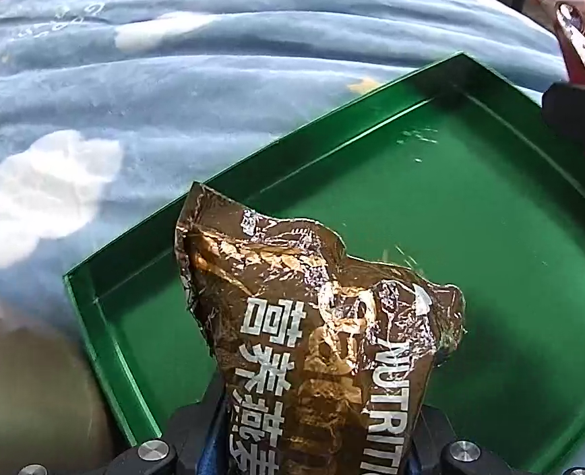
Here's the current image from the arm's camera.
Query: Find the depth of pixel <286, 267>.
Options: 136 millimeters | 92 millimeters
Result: 92 millimeters
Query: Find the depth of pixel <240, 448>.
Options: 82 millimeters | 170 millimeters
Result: 82 millimeters
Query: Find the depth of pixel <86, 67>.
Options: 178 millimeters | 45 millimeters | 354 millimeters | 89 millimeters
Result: 354 millimeters
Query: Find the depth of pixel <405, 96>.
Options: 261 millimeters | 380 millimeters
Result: 261 millimeters
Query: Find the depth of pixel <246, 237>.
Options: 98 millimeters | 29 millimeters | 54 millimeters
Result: 98 millimeters
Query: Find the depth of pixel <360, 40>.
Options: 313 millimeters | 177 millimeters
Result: 313 millimeters
